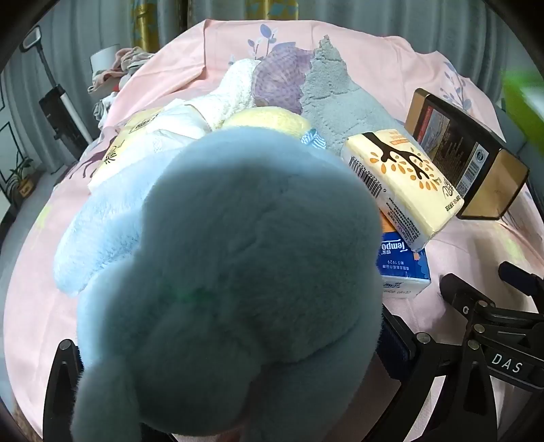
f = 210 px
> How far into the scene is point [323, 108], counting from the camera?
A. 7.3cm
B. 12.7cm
B
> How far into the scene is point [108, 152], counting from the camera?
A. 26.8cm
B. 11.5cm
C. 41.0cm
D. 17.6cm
B
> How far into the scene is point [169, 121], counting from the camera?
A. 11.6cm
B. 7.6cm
A
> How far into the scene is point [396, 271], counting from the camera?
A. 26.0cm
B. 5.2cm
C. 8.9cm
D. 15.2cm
C
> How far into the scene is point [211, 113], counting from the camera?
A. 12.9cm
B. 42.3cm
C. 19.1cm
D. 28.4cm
A
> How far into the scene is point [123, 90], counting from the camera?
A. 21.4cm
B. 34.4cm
B
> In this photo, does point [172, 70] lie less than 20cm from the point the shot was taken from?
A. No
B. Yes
A
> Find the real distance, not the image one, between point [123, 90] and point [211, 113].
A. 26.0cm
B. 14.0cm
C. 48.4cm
C
